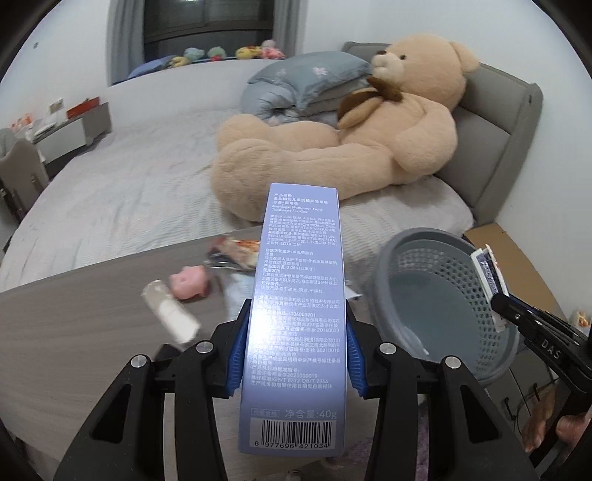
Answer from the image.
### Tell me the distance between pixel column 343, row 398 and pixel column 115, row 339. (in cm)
26.7

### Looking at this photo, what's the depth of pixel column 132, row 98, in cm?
103.2

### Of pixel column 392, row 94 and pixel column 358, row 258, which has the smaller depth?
pixel column 358, row 258

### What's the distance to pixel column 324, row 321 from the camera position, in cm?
9.0

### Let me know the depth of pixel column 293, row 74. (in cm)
86.0

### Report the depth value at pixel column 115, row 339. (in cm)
19.0

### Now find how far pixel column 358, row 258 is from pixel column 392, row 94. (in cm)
59.0

